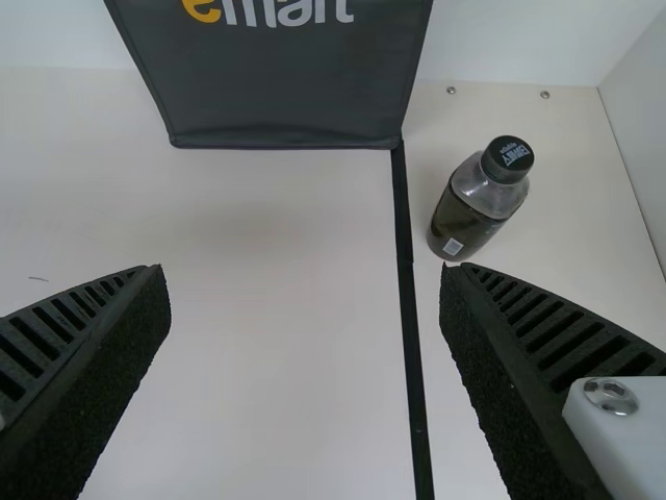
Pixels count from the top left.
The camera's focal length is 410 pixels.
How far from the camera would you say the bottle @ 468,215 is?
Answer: 37.9 cm.
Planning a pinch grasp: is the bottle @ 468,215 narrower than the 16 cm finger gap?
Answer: yes
